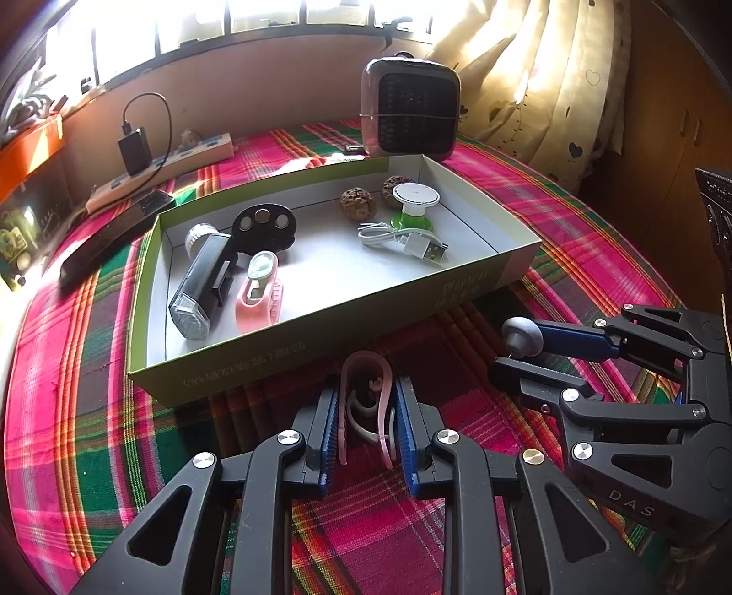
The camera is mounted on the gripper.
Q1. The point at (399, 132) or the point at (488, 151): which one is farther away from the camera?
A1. point at (488, 151)

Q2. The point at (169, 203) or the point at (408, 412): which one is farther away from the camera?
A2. point at (169, 203)

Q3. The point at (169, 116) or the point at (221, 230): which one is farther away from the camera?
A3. point at (169, 116)

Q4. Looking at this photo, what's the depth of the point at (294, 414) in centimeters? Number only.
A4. 12.0

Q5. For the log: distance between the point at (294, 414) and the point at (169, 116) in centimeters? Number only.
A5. 56.2

